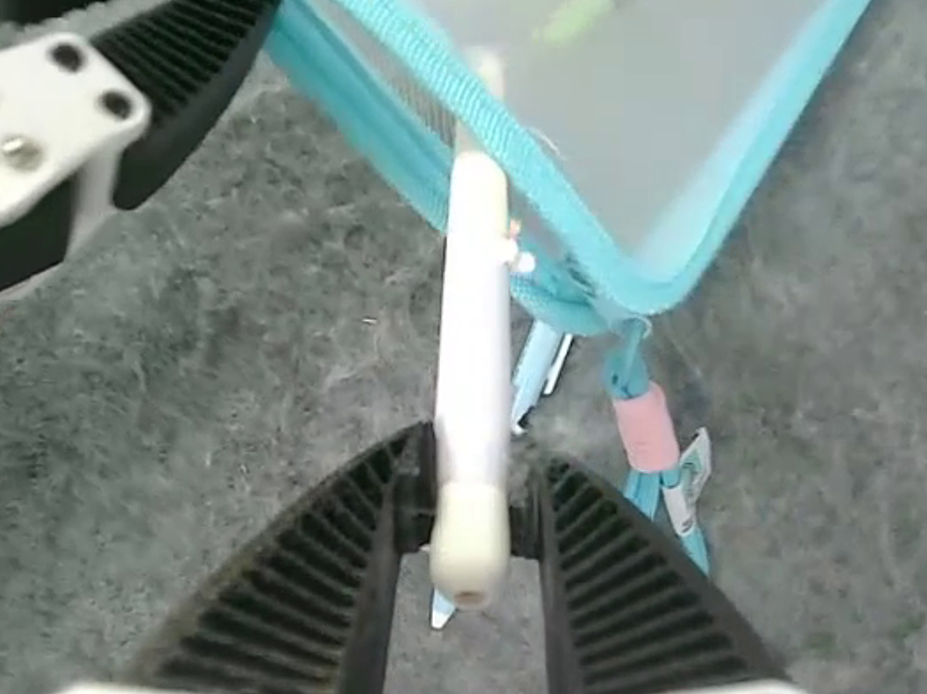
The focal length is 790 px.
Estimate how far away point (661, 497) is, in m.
0.258
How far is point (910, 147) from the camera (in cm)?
29.9
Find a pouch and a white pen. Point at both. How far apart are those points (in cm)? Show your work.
Pouch: pixel (705, 64), depth ≈ 24.5 cm
White pen: pixel (472, 311), depth ≈ 14.7 cm
Difference across the image ≈ 10.1 cm
Depth difference = 24.5 − 14.7 = 9.8 cm
Straight-line distance = √(difference across the image² + depth difference²) = √(10.1² + 9.8²) = 14.1 cm
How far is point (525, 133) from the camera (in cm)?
17.9
